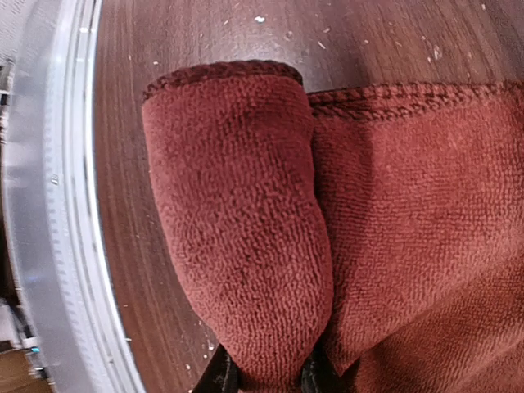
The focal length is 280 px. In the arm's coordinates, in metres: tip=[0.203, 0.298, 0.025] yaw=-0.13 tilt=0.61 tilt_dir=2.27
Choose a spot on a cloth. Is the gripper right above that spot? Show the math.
Cloth: pixel (350, 219)
Where the gripper would land: (291, 322)
Gap right in the image ≈ 0.027 m
Gap up in the image ≈ 0.047 m
Image right, in the arm's axes = (cos(yaw), sin(yaw)) = (cos(-0.13), sin(-0.13)) = (0.992, -0.130)
Image up, in the arm's axes = (-sin(yaw), cos(yaw)) = (0.130, 0.992)
Move = gap right × image right + gap up × image up = 0.027 × (0.992, -0.130) + 0.047 × (0.130, 0.992) = (0.033, 0.043) m
Target = tip + move = (0.203, 0.298) + (0.033, 0.043) = (0.236, 0.341) m
Distance to move = √(0.033² + 0.043²) = 0.054 m
Lined up (within 0.02 m)? 0.054 ≥ 0.02, so no
